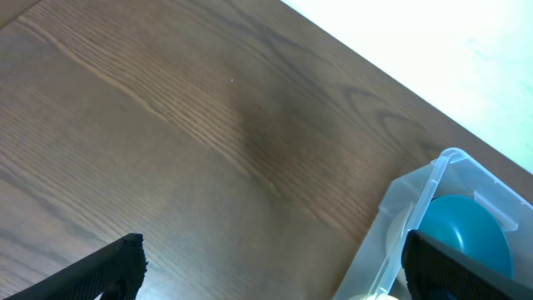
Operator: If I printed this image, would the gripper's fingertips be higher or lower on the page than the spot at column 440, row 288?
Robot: higher
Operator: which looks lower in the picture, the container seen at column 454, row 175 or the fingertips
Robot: the fingertips
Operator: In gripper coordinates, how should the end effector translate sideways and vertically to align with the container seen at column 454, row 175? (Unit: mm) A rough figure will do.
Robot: right: 283 mm, down: 141 mm
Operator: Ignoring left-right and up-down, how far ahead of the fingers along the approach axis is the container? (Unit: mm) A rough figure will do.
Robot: 278 mm
